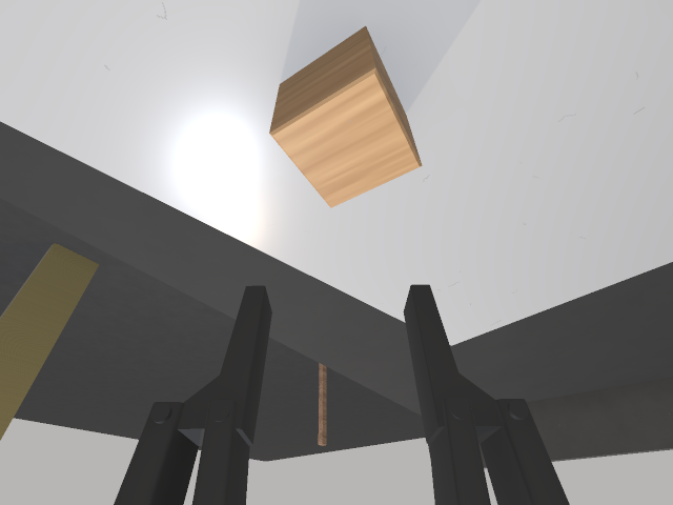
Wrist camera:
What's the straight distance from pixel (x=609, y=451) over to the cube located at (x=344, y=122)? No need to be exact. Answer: About 0.77 m.
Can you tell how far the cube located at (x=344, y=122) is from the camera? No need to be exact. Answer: About 0.15 m.
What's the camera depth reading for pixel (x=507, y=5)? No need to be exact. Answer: About 0.17 m.
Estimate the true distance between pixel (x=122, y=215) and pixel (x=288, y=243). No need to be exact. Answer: About 0.14 m.
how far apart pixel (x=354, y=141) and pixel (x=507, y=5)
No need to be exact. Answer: About 0.10 m.
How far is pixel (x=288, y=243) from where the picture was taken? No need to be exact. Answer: About 0.30 m.
